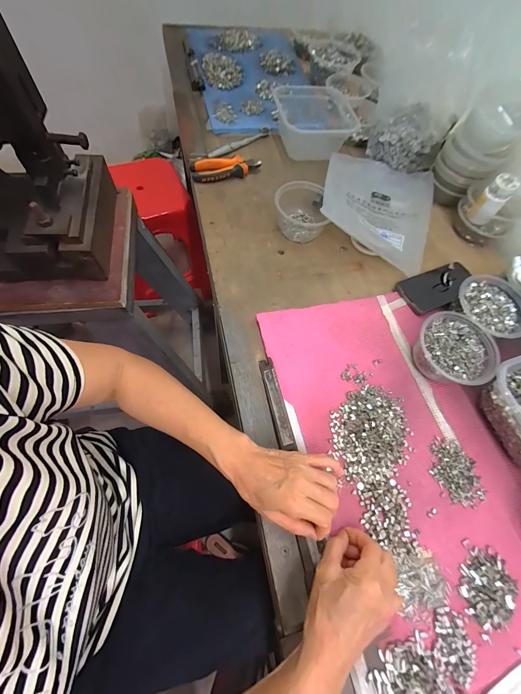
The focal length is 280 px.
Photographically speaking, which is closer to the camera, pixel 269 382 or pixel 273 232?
pixel 269 382

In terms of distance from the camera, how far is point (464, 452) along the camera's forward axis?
400 millimetres

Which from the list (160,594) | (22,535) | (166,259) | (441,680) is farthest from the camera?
(166,259)

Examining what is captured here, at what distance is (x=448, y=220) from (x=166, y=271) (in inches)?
28.44

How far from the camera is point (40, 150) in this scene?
15.66 inches

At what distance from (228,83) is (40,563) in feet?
3.249

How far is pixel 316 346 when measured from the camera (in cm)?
44.9

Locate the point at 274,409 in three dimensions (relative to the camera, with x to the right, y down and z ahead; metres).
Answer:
(0.019, 0.089, 0.397)

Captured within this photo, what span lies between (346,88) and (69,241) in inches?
31.32

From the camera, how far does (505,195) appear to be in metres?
0.511

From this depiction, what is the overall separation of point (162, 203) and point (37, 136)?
605 millimetres

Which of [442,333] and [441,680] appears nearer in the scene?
[441,680]

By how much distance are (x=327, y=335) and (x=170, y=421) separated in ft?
0.891

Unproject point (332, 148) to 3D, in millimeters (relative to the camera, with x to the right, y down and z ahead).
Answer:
(162, -448, 634)

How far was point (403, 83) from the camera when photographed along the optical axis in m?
0.592

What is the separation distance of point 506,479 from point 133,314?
66.9 centimetres

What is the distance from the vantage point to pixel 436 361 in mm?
410

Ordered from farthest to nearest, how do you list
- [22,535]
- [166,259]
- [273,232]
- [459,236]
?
[166,259], [459,236], [273,232], [22,535]

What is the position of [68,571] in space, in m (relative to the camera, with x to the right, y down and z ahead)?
(-0.168, 0.196, 0.245)

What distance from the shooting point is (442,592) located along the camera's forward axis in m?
0.329

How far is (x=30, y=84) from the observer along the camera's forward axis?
36.2 centimetres

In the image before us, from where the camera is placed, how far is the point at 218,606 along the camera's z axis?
15.96 inches

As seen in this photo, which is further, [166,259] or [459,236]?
[166,259]
